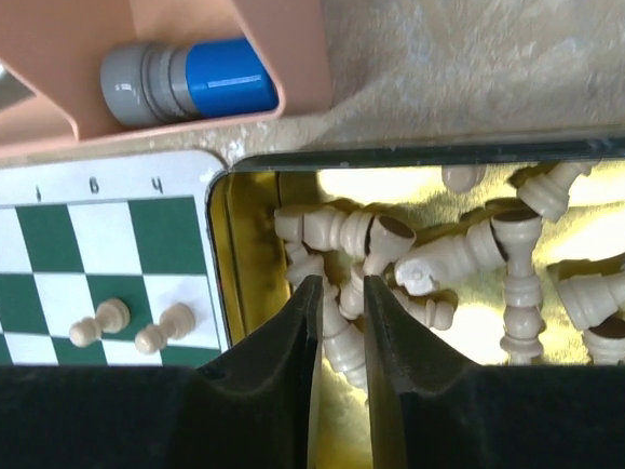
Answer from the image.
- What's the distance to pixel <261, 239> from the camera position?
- 17.4 cm.
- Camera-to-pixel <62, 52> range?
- 16.5 cm.
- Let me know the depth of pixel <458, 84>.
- 15.8 cm.
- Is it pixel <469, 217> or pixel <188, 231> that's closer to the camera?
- Pixel <469, 217>.
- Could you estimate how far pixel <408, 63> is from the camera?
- 16.2 cm.
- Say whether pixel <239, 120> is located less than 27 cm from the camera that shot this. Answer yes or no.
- Yes.
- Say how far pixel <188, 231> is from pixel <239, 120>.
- 8.4 cm.
